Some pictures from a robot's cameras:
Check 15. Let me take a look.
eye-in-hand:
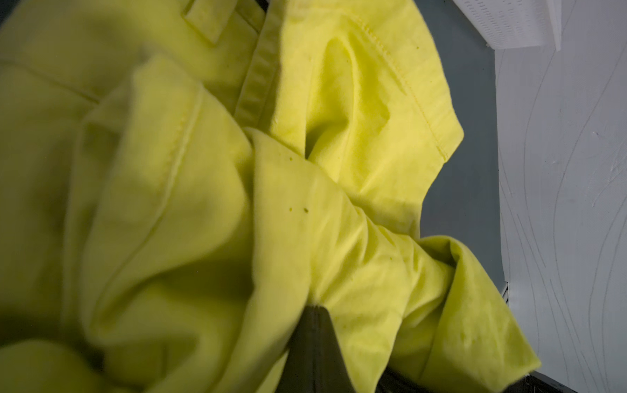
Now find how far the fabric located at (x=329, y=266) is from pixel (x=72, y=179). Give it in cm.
Roughly 9.3 cm

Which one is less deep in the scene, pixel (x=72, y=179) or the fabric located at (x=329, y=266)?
Pixel (x=72, y=179)

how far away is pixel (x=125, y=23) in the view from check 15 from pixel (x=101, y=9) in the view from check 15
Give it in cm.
Roughly 0.7 cm

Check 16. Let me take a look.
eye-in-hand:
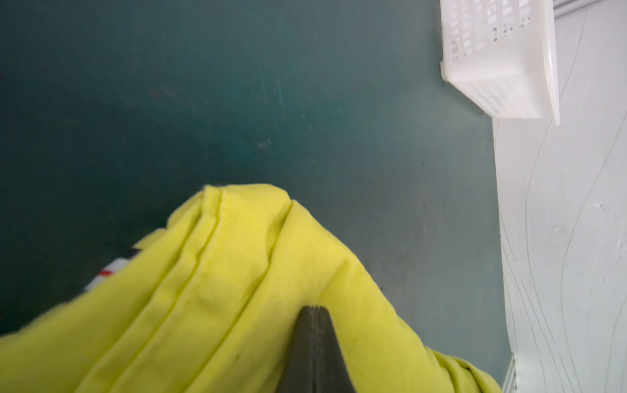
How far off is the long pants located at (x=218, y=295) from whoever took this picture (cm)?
Roughly 7.9 cm

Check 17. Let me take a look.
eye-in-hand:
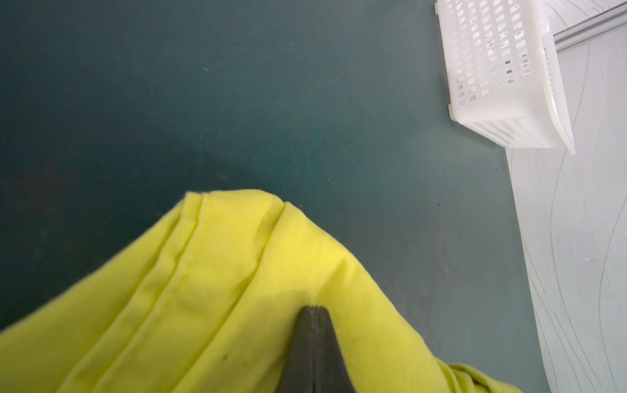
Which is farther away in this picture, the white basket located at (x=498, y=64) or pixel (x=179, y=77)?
The white basket located at (x=498, y=64)

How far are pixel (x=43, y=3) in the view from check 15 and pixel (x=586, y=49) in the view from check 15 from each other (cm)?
Roughly 79.2 cm

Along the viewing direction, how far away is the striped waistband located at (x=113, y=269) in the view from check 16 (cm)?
Roughly 7.2 cm

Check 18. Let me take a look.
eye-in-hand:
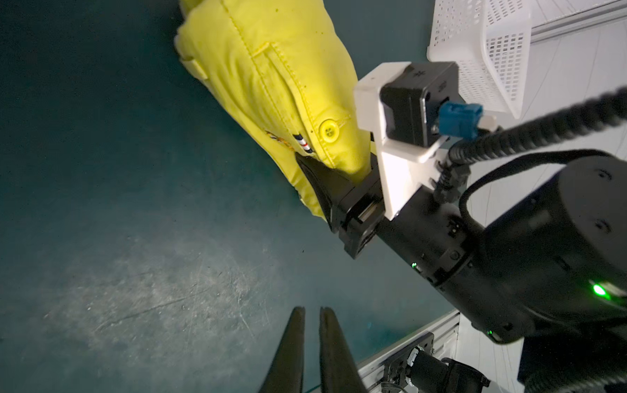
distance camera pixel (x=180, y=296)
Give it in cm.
Roughly 19.9 cm

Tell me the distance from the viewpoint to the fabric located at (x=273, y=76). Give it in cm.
Roughly 15.3 cm

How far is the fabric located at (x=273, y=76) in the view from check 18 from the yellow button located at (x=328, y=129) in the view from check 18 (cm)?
Roughly 5.0 cm

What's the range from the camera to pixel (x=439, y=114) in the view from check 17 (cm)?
Roughly 28.0 cm

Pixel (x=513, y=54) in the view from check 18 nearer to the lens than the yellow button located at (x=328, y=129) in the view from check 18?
No

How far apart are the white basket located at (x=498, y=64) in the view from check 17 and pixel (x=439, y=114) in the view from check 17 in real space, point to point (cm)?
Roughly 8.4 cm

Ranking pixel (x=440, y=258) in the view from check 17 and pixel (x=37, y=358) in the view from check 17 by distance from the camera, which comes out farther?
Pixel (x=440, y=258) in the view from check 17

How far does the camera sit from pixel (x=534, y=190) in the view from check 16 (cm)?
Roughly 53.5 cm

